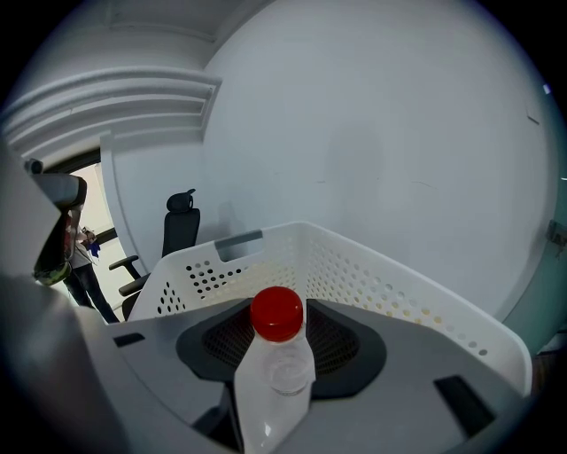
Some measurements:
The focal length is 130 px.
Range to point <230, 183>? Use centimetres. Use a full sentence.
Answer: Along the camera's viewing axis, point <230, 183> is 113.4 centimetres out.
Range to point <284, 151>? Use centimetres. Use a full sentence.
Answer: Along the camera's viewing axis, point <284, 151> is 71.6 centimetres out.
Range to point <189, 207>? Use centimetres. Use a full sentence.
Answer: Along the camera's viewing axis, point <189, 207> is 83.8 centimetres out.
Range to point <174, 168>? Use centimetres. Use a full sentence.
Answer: Along the camera's viewing axis, point <174, 168> is 111.8 centimetres out.
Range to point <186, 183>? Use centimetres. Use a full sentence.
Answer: Along the camera's viewing axis, point <186, 183> is 124.2 centimetres out.
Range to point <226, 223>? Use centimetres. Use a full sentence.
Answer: Along the camera's viewing axis, point <226, 223> is 141.4 centimetres out.
